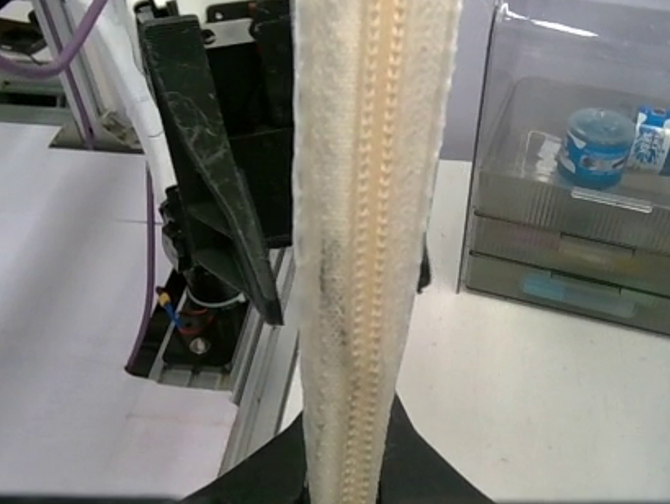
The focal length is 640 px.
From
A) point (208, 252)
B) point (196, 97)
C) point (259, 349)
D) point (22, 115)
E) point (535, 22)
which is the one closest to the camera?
point (196, 97)

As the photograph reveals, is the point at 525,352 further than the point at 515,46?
Yes

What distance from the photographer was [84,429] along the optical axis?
23.13 inches

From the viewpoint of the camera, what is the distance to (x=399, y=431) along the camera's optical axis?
10.3 cm

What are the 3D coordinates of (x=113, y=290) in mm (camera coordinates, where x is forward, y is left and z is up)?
(724, 242, -44)

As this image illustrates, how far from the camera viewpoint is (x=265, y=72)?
27.7 cm

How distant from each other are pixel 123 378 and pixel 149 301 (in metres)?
0.101

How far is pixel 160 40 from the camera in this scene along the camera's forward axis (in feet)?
0.828

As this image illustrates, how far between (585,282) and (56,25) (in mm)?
658

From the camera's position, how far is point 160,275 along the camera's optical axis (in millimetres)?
736

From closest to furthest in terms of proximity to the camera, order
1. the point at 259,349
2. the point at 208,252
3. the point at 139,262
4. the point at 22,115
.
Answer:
the point at 208,252 < the point at 259,349 < the point at 139,262 < the point at 22,115

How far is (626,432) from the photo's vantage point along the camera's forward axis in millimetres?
553

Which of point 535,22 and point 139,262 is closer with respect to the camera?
point 535,22

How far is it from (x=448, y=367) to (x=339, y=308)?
1.884 ft

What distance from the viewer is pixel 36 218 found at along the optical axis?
2.703ft

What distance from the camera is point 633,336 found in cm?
63.6

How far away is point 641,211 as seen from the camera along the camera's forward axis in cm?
54.6

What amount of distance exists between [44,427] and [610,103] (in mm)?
588

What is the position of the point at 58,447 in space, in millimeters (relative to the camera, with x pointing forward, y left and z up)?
(574, 246, -174)

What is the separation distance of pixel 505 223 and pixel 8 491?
502mm

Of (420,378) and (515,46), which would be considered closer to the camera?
(515,46)

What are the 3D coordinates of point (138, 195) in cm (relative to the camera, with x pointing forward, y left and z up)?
(84.8, 24.9, 7.0)

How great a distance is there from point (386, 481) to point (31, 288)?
0.735 m
